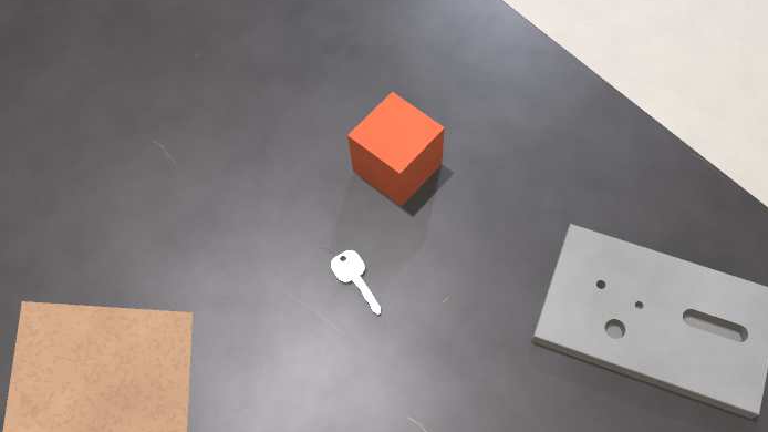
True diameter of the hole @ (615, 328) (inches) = 0.5
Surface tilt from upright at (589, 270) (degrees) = 90
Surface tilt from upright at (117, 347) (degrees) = 66
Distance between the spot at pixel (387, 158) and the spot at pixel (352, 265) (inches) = 2.7
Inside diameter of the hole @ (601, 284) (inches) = 0.2
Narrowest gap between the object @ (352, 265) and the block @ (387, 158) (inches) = 1.7
